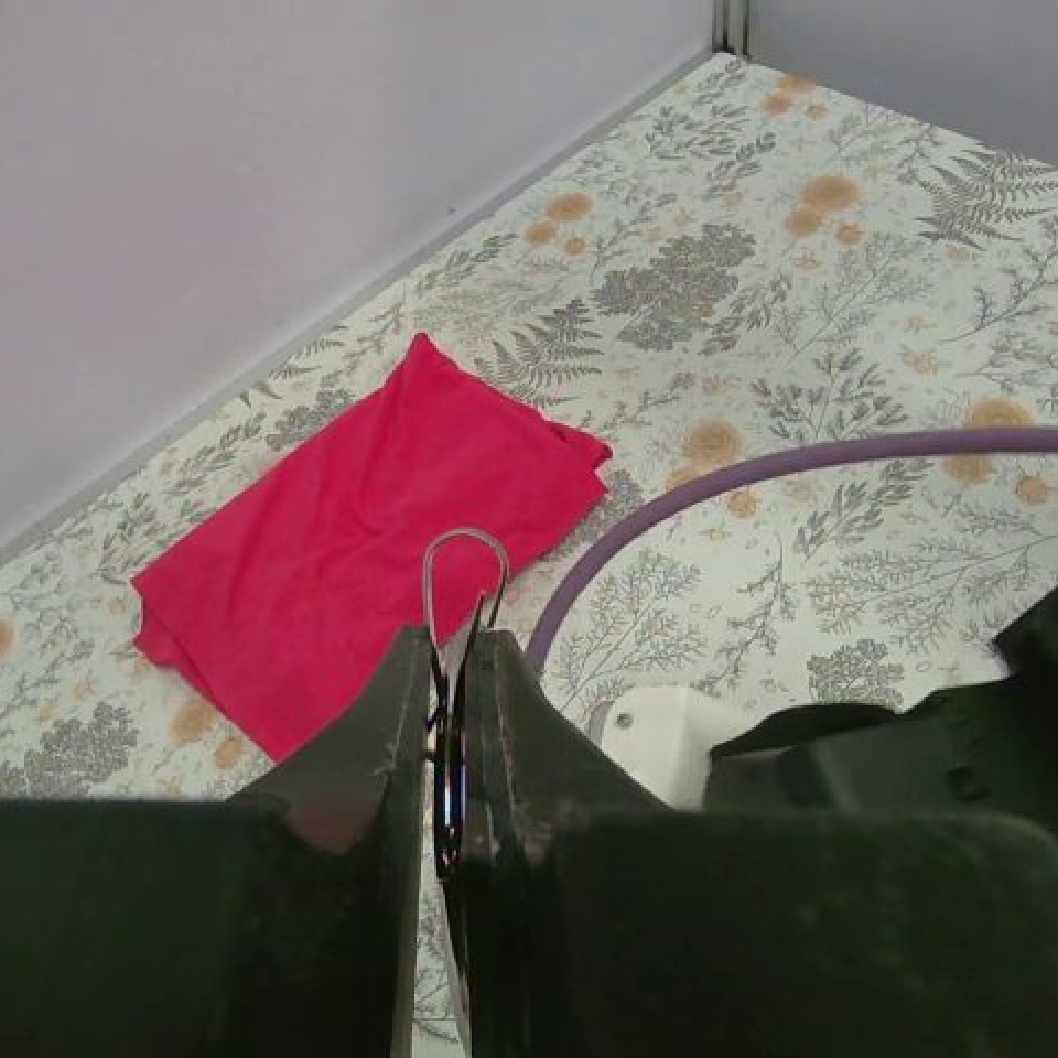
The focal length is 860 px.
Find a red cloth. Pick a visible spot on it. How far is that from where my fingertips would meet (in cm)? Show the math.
Where the fingertips would meet: pixel (446, 648), depth ≈ 14.9 cm
Red cloth: pixel (278, 605), depth ≈ 58.7 cm
Ahead = object depth - fingertip depth = 58.7 - 14.9 = 43.8 cm
Right of the fingertips ≈ -12.6 cm
Down from the fingertips ≈ 2.5 cm
Straight-line distance = √(ahead² + right² + down²) = √(43.8² + (-12.6)² + 2.5²) = 45.6 cm
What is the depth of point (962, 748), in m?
0.210
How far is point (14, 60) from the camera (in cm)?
52.8
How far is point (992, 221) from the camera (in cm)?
65.5
